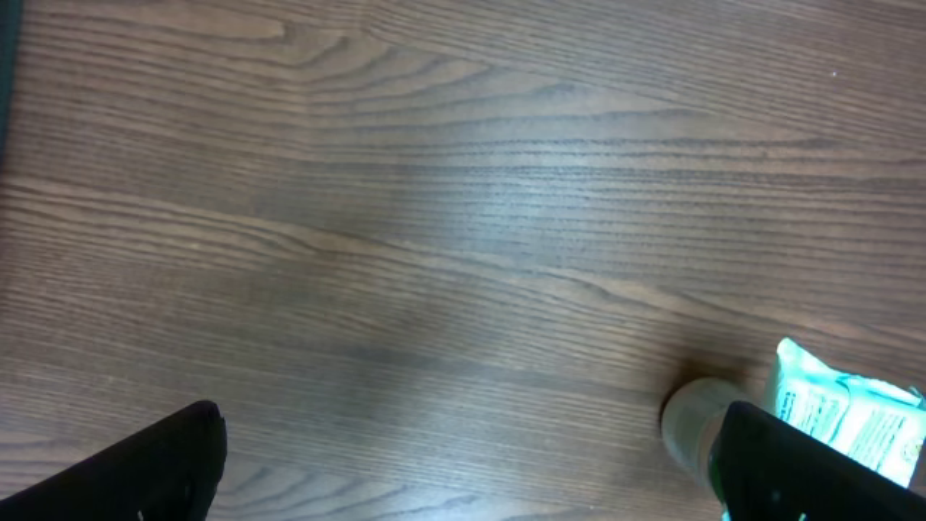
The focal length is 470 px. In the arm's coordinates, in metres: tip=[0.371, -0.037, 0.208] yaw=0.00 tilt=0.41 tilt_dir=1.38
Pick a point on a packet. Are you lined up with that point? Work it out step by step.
Packet: pixel (850, 410)
Going straight down, the gripper lands at: (435, 294)
Gap right in the image ≈ 0.191 m
Gap up in the image ≈ -0.041 m
Image right, in the arm's axes = (cos(yaw), sin(yaw)) = (cos(0.00), sin(0.00)) = (1.000, 0.000)
Image up, in the arm's axes = (-sin(yaw), cos(yaw)) = (0.000, 1.000)
Move = gap right × image right + gap up × image up = 0.191 × (1.000, 0.000) + (-0.041) × (0.000, 1.000) = (0.191, -0.041) m
Goal = tip + move = (0.371, -0.037) + (0.191, -0.041) = (0.562, -0.078) m
Length of the move = √(0.191² + (-0.041)²) = 0.195 m
Lined up (within 0.02 m)? 0.195 ≥ 0.02, so no
